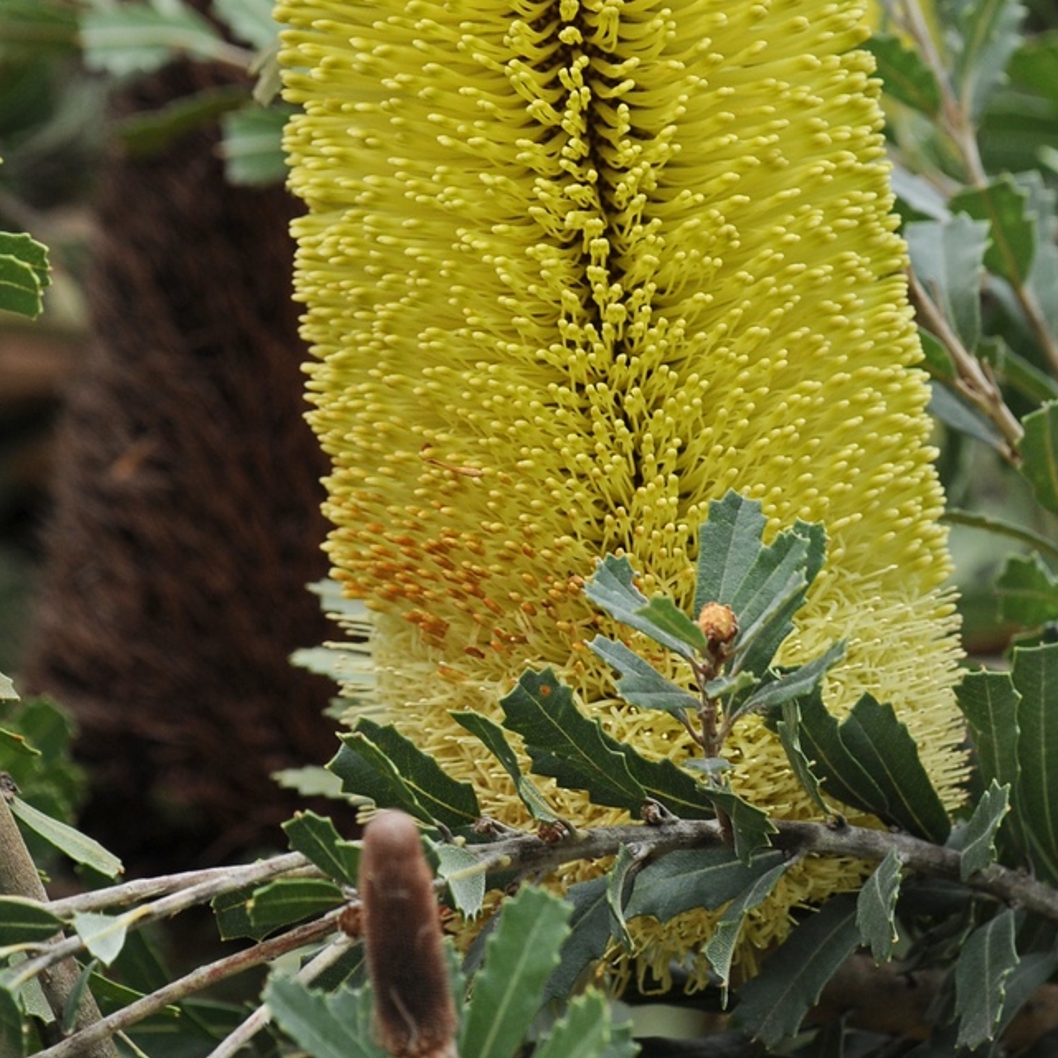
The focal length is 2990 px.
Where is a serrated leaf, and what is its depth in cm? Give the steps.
Pixel: (1045, 751)
Edges: (1043, 642), (1047, 878)
Apparent size = √((1047 − 1043)² + (878 − 642)²) = 236 px
Real size ≈ 3.5 cm
Distance = focal length × real size / apparent size = 2990 × 3.5 / 236 = 44.3 cm
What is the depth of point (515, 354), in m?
0.432
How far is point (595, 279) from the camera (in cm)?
42.5
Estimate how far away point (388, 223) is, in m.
0.436
